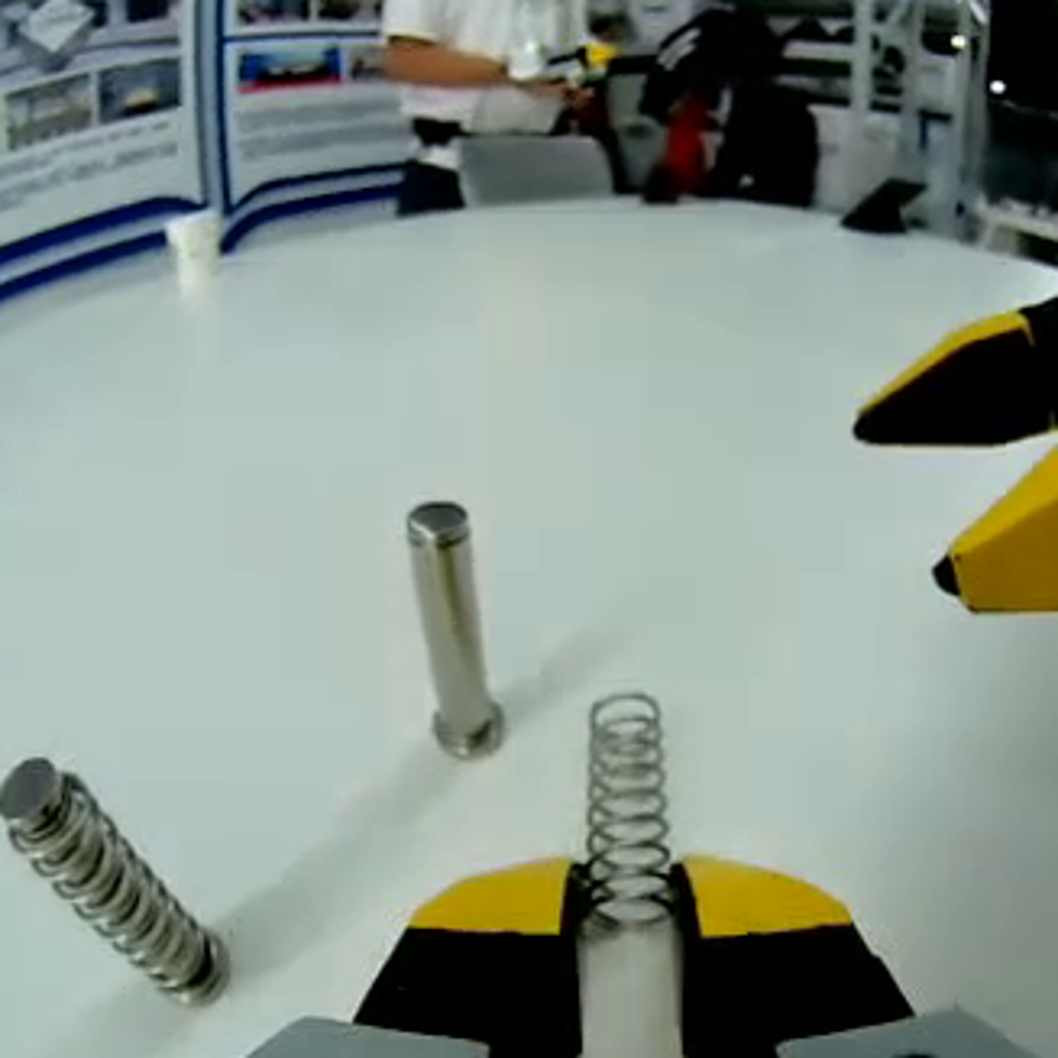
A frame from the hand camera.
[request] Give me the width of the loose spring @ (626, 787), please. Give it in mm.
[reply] ~16 millimeters
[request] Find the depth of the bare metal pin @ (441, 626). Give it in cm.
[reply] ~12.9 centimeters
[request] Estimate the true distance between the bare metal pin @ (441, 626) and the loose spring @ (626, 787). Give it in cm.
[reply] ~5.1 centimeters
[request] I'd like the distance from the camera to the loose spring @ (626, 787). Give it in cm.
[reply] ~13.6 centimeters
